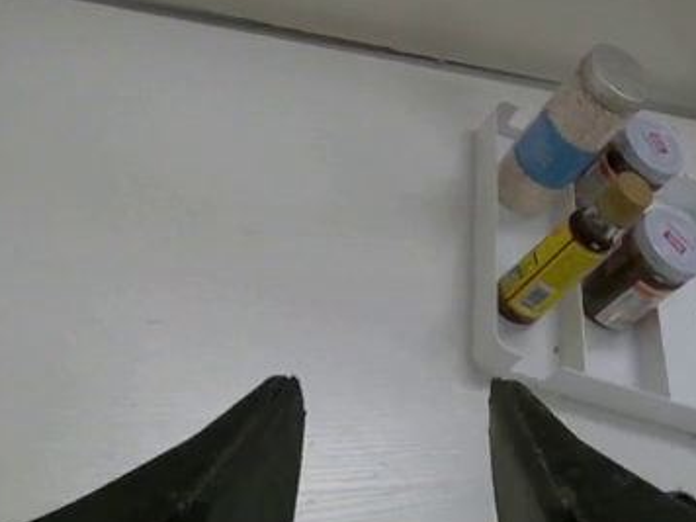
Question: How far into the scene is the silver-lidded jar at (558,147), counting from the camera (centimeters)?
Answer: 59.8 cm

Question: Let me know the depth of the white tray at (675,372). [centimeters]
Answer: 65.6 cm

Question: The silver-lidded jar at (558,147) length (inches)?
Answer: 6.0 in

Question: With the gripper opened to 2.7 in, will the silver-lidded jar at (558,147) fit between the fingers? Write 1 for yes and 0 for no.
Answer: 1

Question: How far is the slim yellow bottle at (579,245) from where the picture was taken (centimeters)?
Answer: 52.6 cm

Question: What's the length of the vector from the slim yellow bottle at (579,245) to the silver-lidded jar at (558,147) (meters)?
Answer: 0.110 m

